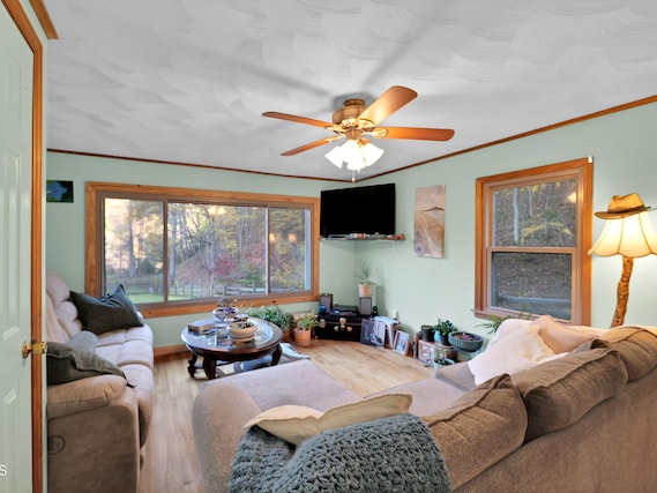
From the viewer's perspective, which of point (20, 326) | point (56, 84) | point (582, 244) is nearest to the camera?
point (20, 326)

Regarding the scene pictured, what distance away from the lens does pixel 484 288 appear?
10.8 feet

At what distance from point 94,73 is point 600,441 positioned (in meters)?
2.99

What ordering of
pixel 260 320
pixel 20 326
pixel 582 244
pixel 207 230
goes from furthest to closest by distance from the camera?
pixel 207 230, pixel 260 320, pixel 582 244, pixel 20 326

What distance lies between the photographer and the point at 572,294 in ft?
8.92

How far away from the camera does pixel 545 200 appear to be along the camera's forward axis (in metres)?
2.92

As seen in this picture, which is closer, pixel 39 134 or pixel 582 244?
pixel 39 134

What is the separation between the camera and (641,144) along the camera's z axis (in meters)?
2.29

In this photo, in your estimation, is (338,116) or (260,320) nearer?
(338,116)

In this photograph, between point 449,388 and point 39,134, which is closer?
point 39,134

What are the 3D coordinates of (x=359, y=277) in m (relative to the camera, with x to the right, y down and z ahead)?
(0.48, 0.49, 4.99)

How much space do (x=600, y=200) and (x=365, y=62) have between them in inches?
83.6

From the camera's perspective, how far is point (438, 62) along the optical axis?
1769mm

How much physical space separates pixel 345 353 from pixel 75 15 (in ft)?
12.1

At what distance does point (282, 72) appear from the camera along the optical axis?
1821mm

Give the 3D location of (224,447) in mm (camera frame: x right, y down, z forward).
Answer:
(-343, 658, 1020)

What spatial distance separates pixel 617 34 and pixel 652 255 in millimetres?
1534

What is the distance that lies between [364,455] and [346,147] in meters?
1.74

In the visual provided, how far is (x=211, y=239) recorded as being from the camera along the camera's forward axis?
4.11 meters

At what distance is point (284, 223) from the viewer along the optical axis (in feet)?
15.1

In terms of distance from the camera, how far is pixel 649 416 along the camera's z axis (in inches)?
56.0

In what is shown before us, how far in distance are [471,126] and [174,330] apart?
12.6ft

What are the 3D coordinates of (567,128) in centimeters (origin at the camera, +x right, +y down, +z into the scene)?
(194, -96, 267)
